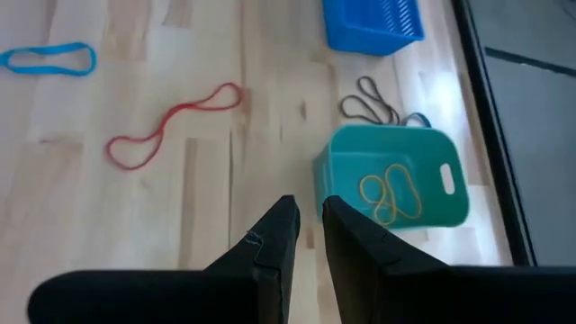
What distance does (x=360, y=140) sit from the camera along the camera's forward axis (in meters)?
0.315

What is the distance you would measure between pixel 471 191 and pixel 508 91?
1851 mm

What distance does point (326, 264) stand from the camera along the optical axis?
29.7 centimetres

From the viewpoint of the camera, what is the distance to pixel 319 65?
36.4cm

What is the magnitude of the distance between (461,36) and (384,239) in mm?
515

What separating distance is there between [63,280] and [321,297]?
287 millimetres

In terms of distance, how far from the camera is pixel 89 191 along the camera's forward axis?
0.253 m

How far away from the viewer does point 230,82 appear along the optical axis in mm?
322

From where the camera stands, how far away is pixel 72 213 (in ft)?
0.803

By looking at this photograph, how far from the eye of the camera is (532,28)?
2.049 metres

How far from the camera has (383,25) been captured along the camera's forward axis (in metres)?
0.409

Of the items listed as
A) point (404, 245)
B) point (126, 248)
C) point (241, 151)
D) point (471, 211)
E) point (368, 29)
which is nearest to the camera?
point (404, 245)

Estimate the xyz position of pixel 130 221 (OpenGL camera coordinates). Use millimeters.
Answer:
(-137, -54, -256)

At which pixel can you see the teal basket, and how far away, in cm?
(396, 190), 34.3 cm

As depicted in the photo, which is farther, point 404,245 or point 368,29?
point 368,29

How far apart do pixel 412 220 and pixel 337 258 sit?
28.1cm

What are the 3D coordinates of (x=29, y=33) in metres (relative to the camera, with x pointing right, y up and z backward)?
(-0.242, 0.119, -0.273)

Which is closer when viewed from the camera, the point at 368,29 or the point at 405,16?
the point at 368,29
